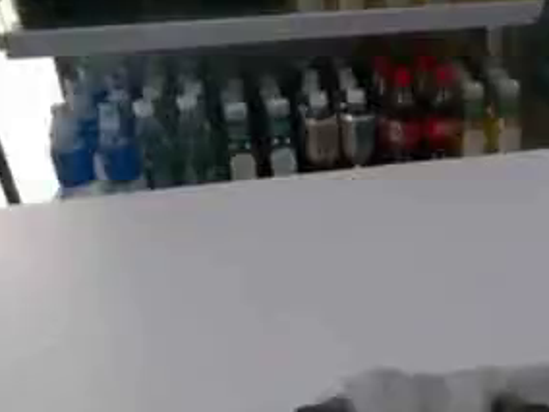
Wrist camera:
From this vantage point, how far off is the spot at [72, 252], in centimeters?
Roughly 34.9 cm.
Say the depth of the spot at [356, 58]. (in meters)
Roughly 1.305 m.
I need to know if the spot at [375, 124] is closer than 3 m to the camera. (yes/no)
Yes.
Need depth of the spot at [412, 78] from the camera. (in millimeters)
Roughly 1168 mm.
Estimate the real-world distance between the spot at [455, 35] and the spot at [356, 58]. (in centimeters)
Roughly 21.3 cm.
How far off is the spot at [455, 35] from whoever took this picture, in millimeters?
Roughly 1307 mm.
